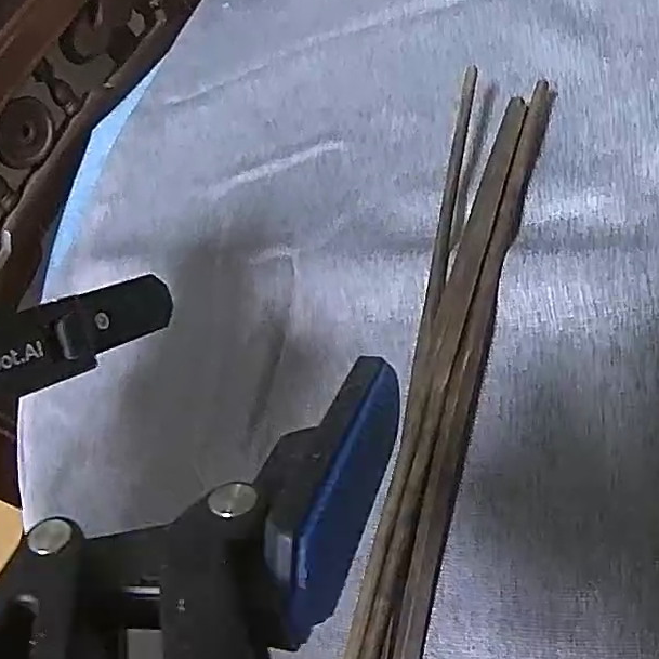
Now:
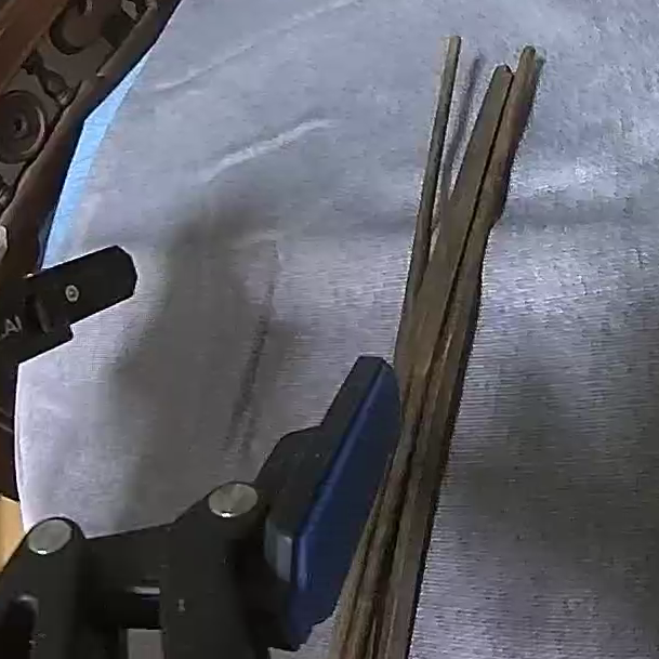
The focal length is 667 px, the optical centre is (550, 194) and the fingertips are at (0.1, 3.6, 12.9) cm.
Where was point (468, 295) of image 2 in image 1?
[484, 315]
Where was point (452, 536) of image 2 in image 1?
[467, 541]
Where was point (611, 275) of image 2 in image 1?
[621, 297]
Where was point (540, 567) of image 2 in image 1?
[550, 570]
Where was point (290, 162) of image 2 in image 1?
[305, 181]
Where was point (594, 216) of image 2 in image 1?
[604, 243]
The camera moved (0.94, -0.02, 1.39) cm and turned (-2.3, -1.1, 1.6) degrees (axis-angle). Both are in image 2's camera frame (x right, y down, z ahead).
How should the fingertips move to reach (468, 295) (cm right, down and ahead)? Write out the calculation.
Match in image 1: (484, 315)
Lens distortion: small
Corrected for the turn = (484, 315) rotated by (2.3, 1.1, -1.6) degrees = (500, 289)
Shift in x = 500 - 468 = 32 px
Pixels from centre = 500 - 550 = -50 px
Depth = (focal length * move right - pixels from centre * move ahead) / shift = (667 * 0.94 - (-50) * 1.39) / 32 = (626.98 - (-69.5)) / 32 = 696.48 / 32 = 21.8 cm
Right of the camera = (x - centre x) * depth / focal length = (468 - 550) * 21.8 / 667 = -2.7 cm
Down from the camera = (y - centre y) * depth / focal length = (295 - 194) * 21.8 / 667 = 3.3 cm
From the fingertips = (right, down, depth) - fingertips = (-2.7, 3.3, 21.8) - (0.1, 3.6, 12.9) = (-2.8, -0.3, 8.9) cm
Between the fingers? no
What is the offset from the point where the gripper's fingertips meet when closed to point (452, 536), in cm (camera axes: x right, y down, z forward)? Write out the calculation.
Match in image 1: (467, 541)
Lens distortion: large, but it has little effect on this depth
Corrected for the turn = (467, 541) rotated by (2.3, 1.1, -1.6) degrees = (491, 509)
Shift in x = 491 - 452 = 39 px
Pixels from centre = 491 - 550 = -59 px
Depth = (focal length * move right - pixels from centre * move ahead) / shift = (667 * 0.94 - (-59) * 1.39) / 39 = (626.98 - (-82.01)) / 39 = 708.99 / 39 = 18.2 cm
Right of the camera ≈ -3.0 cm
Down from the camera ≈ 10.4 cm
From the fingertips = (right, down, depth) - fingertips = (-3.0, 10.4, 18.2) - (0.1, 3.6, 12.9) = (-3.1, 6.8, 5.3) cm
Between the fingers? no
